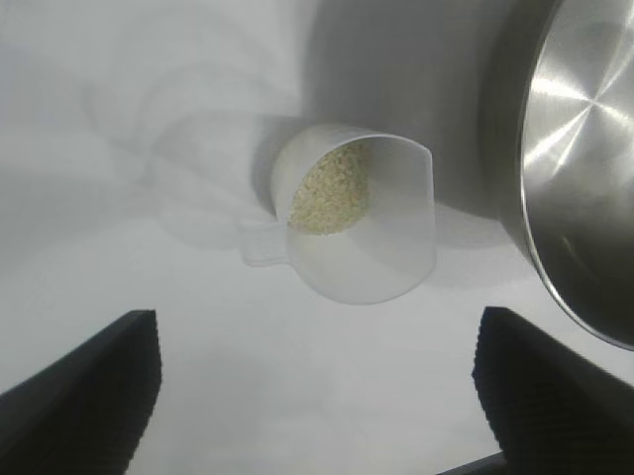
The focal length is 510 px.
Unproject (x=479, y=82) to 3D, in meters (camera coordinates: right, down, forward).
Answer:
(0.088, -0.080, 0.289)

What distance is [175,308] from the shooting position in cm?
28.3

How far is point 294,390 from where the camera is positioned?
1.039 feet

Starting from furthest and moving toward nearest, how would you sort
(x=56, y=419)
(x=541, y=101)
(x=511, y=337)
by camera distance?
1. (x=541, y=101)
2. (x=511, y=337)
3. (x=56, y=419)

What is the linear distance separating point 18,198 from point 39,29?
0.079 metres

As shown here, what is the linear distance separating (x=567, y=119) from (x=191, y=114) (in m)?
0.211

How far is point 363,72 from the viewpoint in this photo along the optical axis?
0.271 meters

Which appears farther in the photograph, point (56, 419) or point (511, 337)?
point (511, 337)

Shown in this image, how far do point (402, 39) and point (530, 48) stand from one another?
91 millimetres

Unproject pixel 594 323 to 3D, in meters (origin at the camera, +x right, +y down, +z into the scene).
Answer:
(0.117, 0.043, 0.222)

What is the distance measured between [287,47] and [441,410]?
25.4 cm

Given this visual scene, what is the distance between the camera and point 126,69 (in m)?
0.242

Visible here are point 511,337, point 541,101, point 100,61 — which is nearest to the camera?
point 511,337

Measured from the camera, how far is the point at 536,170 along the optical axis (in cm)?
30.6

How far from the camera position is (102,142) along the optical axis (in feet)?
0.819

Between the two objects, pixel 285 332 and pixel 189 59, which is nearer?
pixel 189 59

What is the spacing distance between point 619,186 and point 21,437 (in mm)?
333

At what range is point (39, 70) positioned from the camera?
23.4 cm

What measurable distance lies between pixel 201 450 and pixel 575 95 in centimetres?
30.4

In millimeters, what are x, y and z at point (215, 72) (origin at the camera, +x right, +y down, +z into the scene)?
(-53, -75, 253)

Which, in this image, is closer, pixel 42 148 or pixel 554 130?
pixel 42 148

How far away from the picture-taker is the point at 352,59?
268 mm

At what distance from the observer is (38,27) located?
22.9 cm
